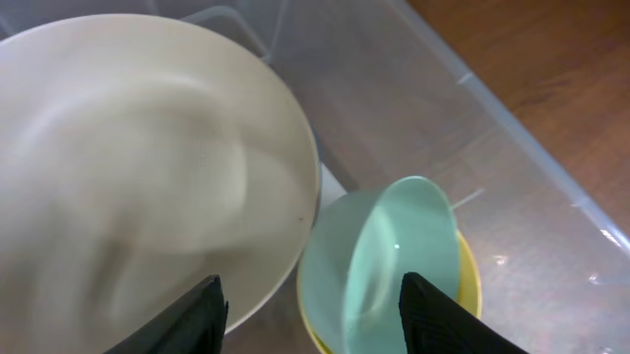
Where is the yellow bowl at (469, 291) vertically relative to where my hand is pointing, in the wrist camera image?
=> 87 mm down.
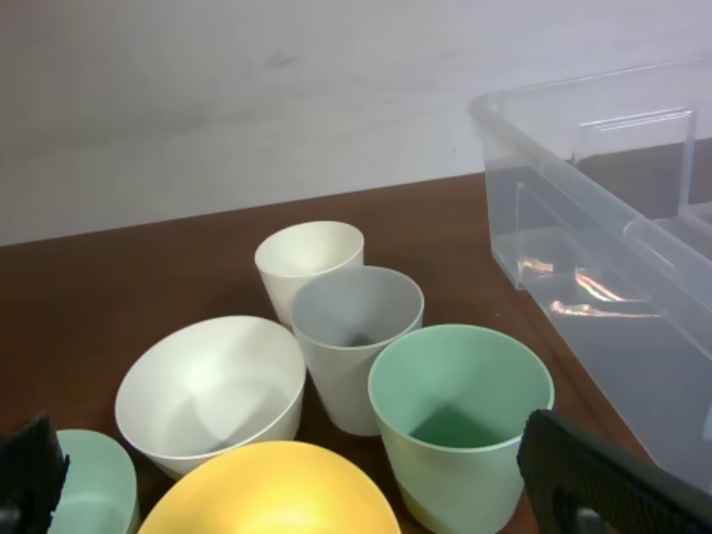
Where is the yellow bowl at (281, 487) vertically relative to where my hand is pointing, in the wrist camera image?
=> 135 mm down.
